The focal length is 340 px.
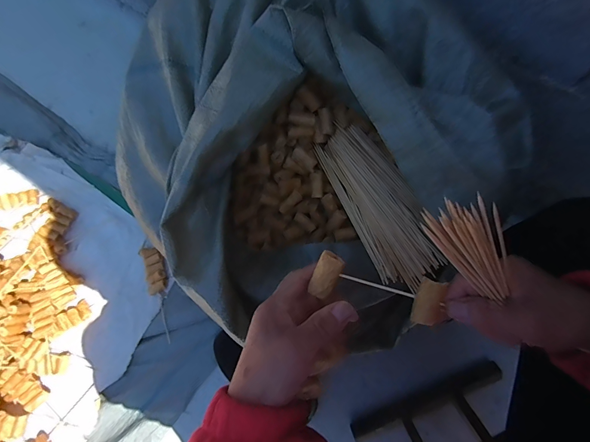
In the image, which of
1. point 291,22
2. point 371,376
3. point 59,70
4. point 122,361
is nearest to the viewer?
point 291,22

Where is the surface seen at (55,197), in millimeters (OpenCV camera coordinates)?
(-579, -57, 873)

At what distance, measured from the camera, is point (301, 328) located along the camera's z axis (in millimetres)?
262

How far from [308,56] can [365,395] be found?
63.1 cm

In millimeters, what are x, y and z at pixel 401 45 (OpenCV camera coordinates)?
(130, -212, 398)

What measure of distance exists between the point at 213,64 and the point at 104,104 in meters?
0.658

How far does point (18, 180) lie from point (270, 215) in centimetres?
71.3

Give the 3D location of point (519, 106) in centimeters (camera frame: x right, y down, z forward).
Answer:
(28.4, -14.4, 40.5)

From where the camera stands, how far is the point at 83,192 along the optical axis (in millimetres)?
875

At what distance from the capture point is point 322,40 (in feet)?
1.277

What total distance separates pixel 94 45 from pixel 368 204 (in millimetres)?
987

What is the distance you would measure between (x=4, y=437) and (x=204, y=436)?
74.2 cm

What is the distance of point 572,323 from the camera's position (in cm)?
23.5

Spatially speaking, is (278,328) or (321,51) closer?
(278,328)

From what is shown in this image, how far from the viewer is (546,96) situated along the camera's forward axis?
1.474 ft

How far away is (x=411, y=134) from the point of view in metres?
0.381

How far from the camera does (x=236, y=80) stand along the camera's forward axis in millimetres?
397

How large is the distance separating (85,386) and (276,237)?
0.565 m

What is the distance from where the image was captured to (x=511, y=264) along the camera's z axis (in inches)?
10.15

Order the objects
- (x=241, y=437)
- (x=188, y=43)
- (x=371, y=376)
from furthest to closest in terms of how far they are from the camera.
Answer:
(x=371, y=376), (x=188, y=43), (x=241, y=437)

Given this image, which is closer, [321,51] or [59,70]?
[321,51]

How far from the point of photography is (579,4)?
0.337m

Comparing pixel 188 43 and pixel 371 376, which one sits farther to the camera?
pixel 371 376
